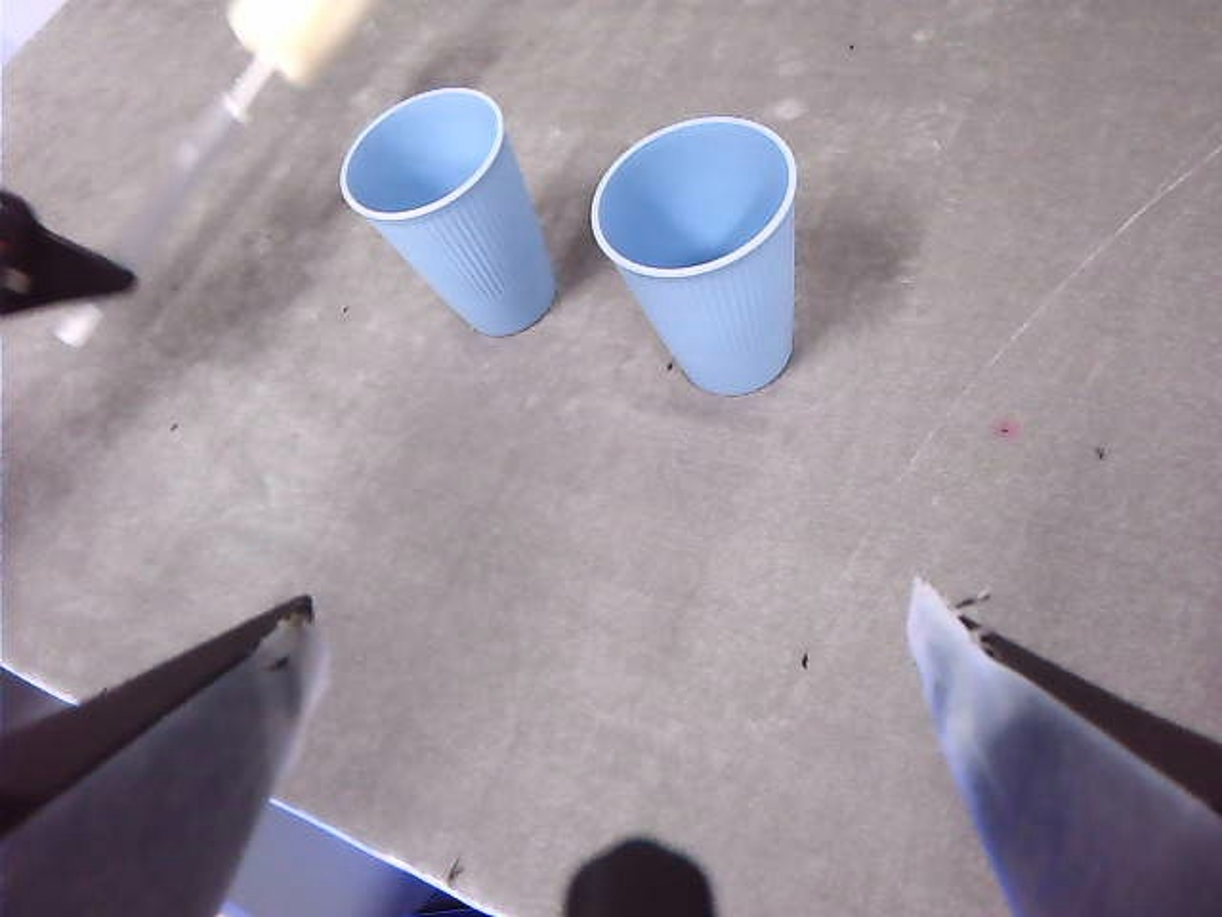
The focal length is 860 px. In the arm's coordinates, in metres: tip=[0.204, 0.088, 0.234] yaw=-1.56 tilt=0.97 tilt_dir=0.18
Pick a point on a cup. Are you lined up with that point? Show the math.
Cup: pixel (430, 172)
Spot straight below the gripper: (767, 857)
Error right in the image ~ -0.139 m
Error up in the image ~ 0.316 m
Image right, in the arm's axes = (cos(yaw), sin(yaw)) = (cos(-1.56), sin(-1.56)) = (0.011, -1.000)
Image up, in the arm's axes = (-sin(yaw), cos(yaw)) = (1.000, 0.011)
Move = error right * image right + error up * image up = -0.139 * (0.011, -1.000) + 0.316 * (1.000, 0.011) = (0.314, 0.142) m
Target = tip + move = (0.204, 0.088) + (0.314, 0.142) = (0.518, 0.230) m
Distance to move = sqrt(0.314**2 + 0.142**2) = 0.345 m
Lined up (within 0.02 m)? 0.345 >= 0.02, so no
